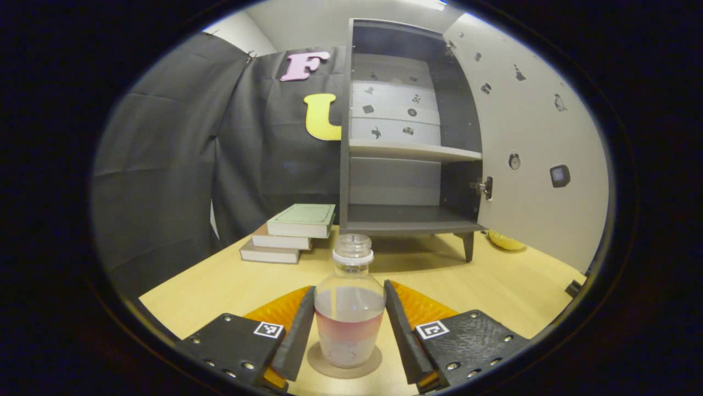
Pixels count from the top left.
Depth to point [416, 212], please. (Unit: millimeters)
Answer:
560 mm
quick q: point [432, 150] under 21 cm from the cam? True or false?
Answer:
false
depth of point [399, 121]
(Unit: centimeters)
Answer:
66.3 cm
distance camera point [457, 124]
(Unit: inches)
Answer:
19.8 in
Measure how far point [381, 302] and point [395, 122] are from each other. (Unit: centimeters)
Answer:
74.5 cm
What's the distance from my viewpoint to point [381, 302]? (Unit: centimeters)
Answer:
10.8 cm
